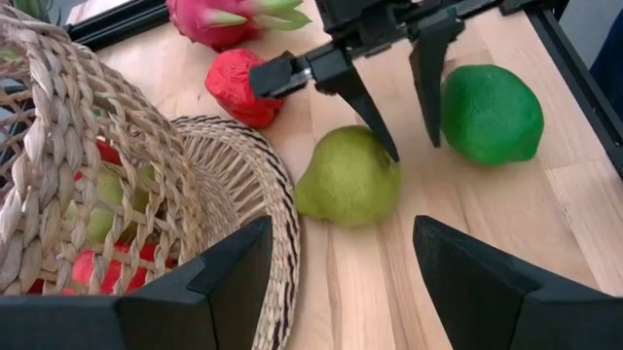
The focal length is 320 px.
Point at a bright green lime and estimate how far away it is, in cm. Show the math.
Pixel: (490, 115)
Endpoints: (492, 64), (492, 165)
Size in pixels = 165 - 64 = 101 px
Real size ≈ 7.6 cm
Distance from the camera = focal length * real size / size in pixels = 320 * 7.6 / 101 = 24.1 cm
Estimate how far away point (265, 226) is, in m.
0.097
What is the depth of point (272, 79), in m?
0.210
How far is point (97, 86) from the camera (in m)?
0.203
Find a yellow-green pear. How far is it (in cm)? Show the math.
Pixel: (348, 179)
Endpoints: (309, 163), (399, 189)
Size in pixels = sqrt((399 - 309)^2 + (189 - 163)^2) = 94 px
Real size ≈ 7.3 cm
Distance from the camera = focal length * real size / size in pixels = 320 * 7.3 / 94 = 24.9 cm
